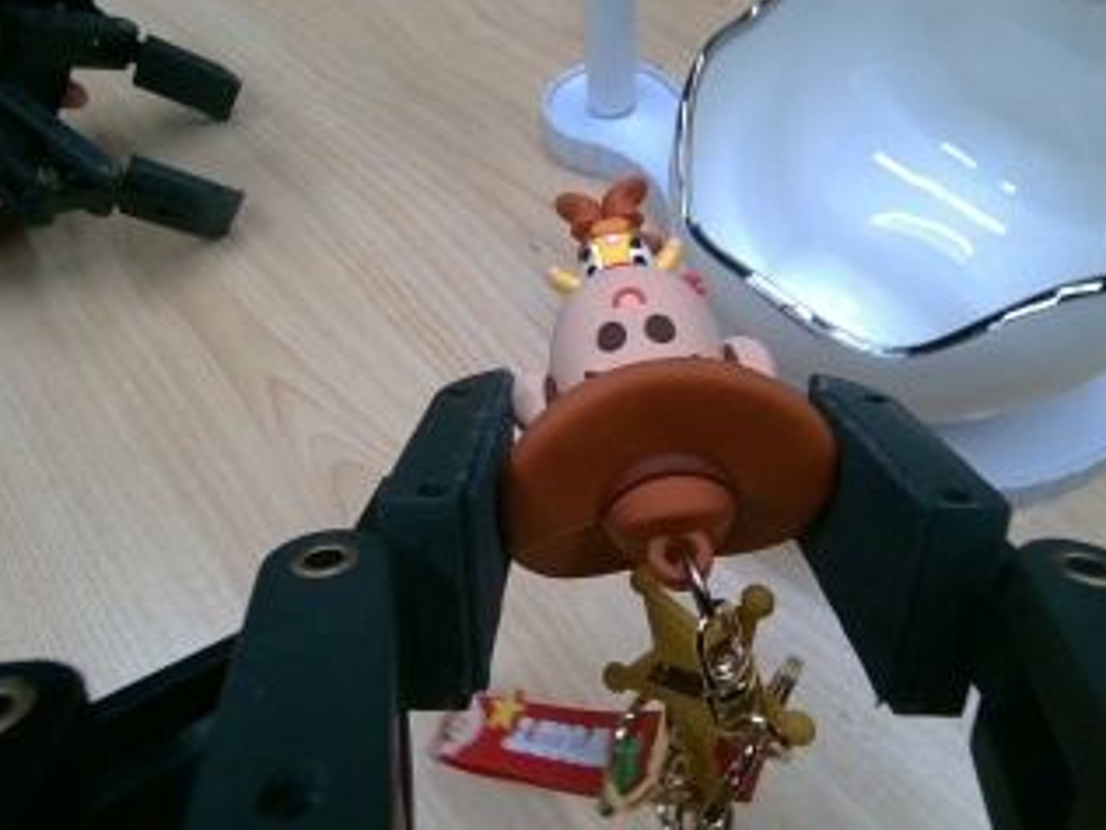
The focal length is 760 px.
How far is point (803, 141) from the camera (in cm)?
25.2
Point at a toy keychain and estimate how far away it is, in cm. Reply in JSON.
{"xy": [673, 453], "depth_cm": 9.1}
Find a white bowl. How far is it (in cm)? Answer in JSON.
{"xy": [960, 162], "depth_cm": 24.2}
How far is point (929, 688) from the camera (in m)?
0.082
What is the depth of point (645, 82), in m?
0.327
